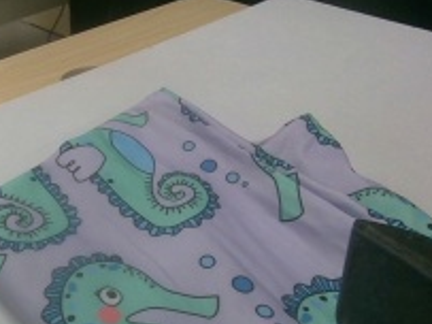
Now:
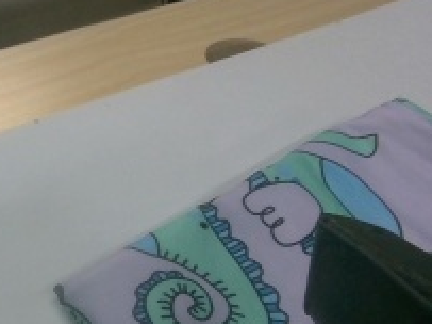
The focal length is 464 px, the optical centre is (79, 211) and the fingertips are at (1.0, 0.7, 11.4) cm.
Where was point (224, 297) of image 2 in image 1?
[41, 214]
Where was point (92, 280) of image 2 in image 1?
out of view
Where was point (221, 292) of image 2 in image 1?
[40, 212]
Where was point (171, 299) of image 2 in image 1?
[5, 218]
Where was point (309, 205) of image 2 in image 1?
[97, 157]
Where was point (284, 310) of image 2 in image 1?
[79, 217]
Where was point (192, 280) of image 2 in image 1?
[21, 207]
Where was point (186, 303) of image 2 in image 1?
[14, 219]
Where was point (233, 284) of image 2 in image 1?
[48, 208]
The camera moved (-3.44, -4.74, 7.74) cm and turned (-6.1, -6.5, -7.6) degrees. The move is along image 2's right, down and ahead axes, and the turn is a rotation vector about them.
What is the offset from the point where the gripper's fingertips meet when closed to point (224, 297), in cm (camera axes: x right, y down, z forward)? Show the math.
Same point in image 1: (41, 214)
Lens distortion: small
Without the rotation = (41, 214) rotated by (6.1, 6.5, 7.6) degrees = (97, 163)
Disparity in y = 163 - 297 = -134 px
Pixels from centre = 163 - 211 = -48 px
Depth = (focal length * move down - pixels from centre * move ahead) / disparity = (464 * (-4.74) - (-48) * 7.74) / (-134) = (-2199.36 - (-371.52)) / (-134) = -1827.84 / (-134) = 13.6 cm
Right of the camera = (x - centre x) * depth / focal length = (224 - 79) * 13.6 / 464 = 4.2 cm
Down from the camera = (y - centre y) * depth / focal length = (297 - 211) * 13.6 / 464 = 2.5 cm
From the fingertips = (right, down, depth) - fingertips = (4.2, 2.5, 13.6) - (1.0, 0.7, 11.4) = (3.2, 1.8, 2.2) cm
Between the fingers? no
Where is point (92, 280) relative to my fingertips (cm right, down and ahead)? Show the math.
Same point in image 1: out of view, so can't triangulate
Depth: about 14.0 cm
Right of the camera = (x - centre x) * depth / focal length = (92 - 79) * 14.0 / 464 = 0.4 cm
Down from the camera = (y - centre y) * depth / focal length = (280 - 211) * 14.0 / 464 = 2.1 cm
From the fingertips = (right, down, depth) - fingertips = (0.4, 2.1, 14.0) - (1.0, 0.7, 11.4) = (-0.6, 1.4, 2.6) cm
Between the fingers? no
